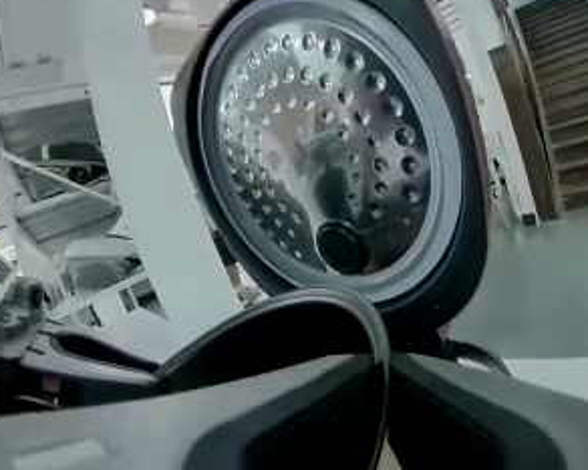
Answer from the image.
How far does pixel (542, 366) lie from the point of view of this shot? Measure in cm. Roughly 29.3 cm
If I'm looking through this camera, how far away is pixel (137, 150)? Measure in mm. Roughly 1143 mm
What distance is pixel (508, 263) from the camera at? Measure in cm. Roughly 153.7 cm
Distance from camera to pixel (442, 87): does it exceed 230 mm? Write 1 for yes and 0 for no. 0
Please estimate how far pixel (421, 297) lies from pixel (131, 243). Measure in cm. Roughly 146.9 cm
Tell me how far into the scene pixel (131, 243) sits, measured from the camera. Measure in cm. Roughly 140.1 cm
